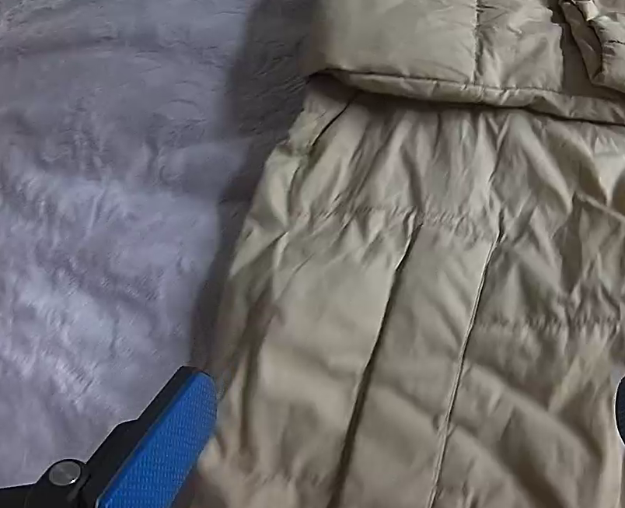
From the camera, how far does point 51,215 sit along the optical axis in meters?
0.29

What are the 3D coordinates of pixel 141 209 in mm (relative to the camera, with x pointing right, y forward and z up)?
(-105, 279, 25)

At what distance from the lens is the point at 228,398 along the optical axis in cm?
20.0

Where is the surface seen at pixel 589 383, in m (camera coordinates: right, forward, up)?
(0.113, 0.171, -0.056)

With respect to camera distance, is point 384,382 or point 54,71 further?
point 54,71

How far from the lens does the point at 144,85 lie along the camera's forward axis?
319 mm

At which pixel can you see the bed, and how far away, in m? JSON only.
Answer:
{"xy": [19, 137], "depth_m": 0.329}

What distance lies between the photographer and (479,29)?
0.755 ft

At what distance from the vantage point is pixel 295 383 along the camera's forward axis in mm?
196

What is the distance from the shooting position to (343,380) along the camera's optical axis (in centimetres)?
19.7

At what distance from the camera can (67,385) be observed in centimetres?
24.4

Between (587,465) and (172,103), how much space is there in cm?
31.6

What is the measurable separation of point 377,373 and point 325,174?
0.337 ft

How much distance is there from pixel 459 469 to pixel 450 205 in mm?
121

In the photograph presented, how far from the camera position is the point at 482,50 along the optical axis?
225 millimetres

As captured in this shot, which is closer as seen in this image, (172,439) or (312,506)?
(172,439)

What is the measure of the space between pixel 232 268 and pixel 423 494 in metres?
0.13

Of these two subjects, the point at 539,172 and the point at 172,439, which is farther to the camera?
the point at 539,172
